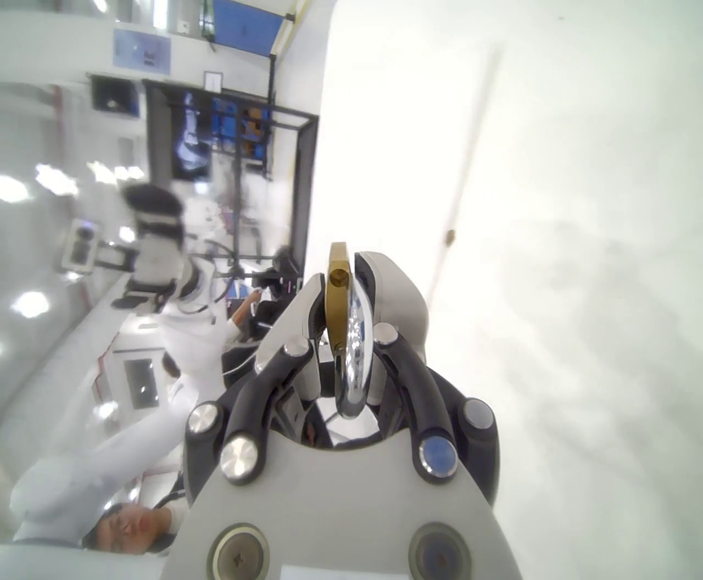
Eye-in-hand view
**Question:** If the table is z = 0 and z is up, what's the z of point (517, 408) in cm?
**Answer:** approximately 0.0 cm

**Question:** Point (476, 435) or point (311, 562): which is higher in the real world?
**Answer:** point (311, 562)

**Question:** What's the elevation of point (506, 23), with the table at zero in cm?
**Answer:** approximately 0.0 cm

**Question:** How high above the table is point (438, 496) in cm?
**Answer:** approximately 13.1 cm

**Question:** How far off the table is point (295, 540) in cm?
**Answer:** approximately 15.9 cm

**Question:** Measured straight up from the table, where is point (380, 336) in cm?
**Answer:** approximately 12.4 cm

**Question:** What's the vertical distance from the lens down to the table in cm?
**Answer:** approximately 16.9 cm

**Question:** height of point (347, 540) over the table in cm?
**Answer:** approximately 15.0 cm

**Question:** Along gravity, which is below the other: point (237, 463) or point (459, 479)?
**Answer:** point (459, 479)

